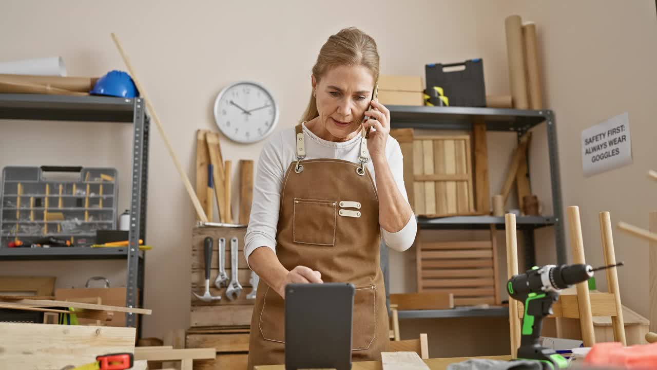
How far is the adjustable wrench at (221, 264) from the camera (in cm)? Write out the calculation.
Opposite edges: (224, 237), (219, 289)
Real size parallel to the image plane ≈ 25.3 cm
Size in the image = sqrt((224 - 219)^2 + (289 - 237)^2) = 52 px
Focal length ≈ 590 px
Distance from the camera = focal length * real size / size in the image = 590 * 25.3 / 52 = 287.1 cm
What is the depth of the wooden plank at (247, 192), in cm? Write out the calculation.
Opposite edges: (246, 159), (244, 224)
Real size parallel to the image plane ≈ 37.5 cm
Size in the image = sqrt((246 - 244)^2 + (224 - 159)^2) = 65 px
Distance from the camera = focal length * real size / size in the image = 590 * 37.5 / 65 = 340.4 cm
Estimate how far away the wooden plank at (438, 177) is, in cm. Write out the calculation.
Opposite edges: (413, 177), (471, 177)
Real size parallel to the image plane ≈ 32.5 cm
Size in the image = 471 - 413 = 58 px
Distance from the camera = focal length * real size / size in the image = 590 * 32.5 / 58 = 330.6 cm
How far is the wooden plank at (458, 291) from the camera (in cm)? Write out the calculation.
Opposite edges: (422, 290), (495, 290)
Real size parallel to the image plane ≈ 42.3 cm
Size in the image = 495 - 422 = 73 px
Distance from the camera = focal length * real size / size in the image = 590 * 42.3 / 73 = 341.9 cm
